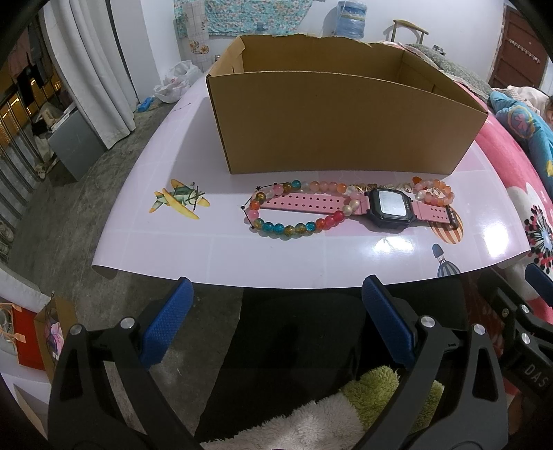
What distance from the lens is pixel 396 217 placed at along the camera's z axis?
0.174 m

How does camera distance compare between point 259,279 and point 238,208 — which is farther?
point 238,208

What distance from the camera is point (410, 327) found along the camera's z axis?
0.204 ft

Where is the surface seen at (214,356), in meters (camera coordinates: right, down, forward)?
(-0.187, 0.397, 0.508)

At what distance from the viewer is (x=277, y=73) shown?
0.126 m

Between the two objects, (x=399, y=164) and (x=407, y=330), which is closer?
(x=407, y=330)

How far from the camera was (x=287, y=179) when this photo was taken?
0.712 ft

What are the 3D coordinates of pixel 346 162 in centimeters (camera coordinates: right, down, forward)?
(7.2, -6.1, 21.1)

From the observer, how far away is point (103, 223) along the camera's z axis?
2.471 feet

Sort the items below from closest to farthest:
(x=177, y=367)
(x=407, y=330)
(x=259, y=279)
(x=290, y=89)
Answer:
(x=407, y=330) → (x=290, y=89) → (x=259, y=279) → (x=177, y=367)

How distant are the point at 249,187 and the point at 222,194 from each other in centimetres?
2.9

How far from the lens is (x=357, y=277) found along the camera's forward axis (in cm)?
16.4

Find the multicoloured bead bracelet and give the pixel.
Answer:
(287, 227)

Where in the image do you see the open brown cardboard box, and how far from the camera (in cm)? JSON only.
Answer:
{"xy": [332, 121], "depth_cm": 16.4}

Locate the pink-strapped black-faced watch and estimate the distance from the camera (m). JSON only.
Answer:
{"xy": [389, 208], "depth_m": 0.178}

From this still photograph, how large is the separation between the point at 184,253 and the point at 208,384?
0.547m

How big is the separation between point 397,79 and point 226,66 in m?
0.324

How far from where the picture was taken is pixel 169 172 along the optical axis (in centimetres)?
22.7

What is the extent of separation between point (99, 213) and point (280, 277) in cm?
108.9

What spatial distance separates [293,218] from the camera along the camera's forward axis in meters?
0.193
